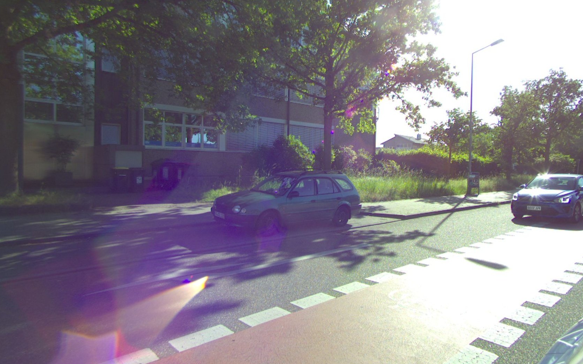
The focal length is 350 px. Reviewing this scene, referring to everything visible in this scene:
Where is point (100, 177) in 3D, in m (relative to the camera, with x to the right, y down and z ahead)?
(-8.74, -0.22, 15.84)

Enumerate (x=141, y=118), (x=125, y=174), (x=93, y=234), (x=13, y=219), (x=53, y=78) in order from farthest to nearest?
(x=141, y=118)
(x=53, y=78)
(x=125, y=174)
(x=13, y=219)
(x=93, y=234)

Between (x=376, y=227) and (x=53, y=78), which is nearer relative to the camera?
(x=376, y=227)

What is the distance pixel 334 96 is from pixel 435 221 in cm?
746

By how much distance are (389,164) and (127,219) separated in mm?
22066

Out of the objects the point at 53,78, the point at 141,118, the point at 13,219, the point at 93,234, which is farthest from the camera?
the point at 141,118

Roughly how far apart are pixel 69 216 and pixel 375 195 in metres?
11.3

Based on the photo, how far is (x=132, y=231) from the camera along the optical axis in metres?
7.64

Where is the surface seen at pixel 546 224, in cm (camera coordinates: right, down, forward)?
(716, 114, 976)

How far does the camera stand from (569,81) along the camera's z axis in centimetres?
3538

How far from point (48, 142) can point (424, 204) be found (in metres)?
15.4

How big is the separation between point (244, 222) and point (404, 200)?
9.71 meters

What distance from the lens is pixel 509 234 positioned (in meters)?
8.21

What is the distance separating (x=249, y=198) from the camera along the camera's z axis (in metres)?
7.71

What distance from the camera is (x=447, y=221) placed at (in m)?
10.4

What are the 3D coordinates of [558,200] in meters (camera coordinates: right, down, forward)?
(7.96, 0.54, 10.32)

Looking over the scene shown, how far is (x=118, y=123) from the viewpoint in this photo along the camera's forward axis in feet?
60.4

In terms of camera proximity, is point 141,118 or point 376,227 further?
point 141,118

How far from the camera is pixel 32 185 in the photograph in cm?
1352

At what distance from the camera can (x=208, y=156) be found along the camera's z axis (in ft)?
69.6

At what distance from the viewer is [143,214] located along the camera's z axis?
30.0 ft

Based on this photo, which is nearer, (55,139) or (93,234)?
(93,234)

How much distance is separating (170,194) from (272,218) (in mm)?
6953
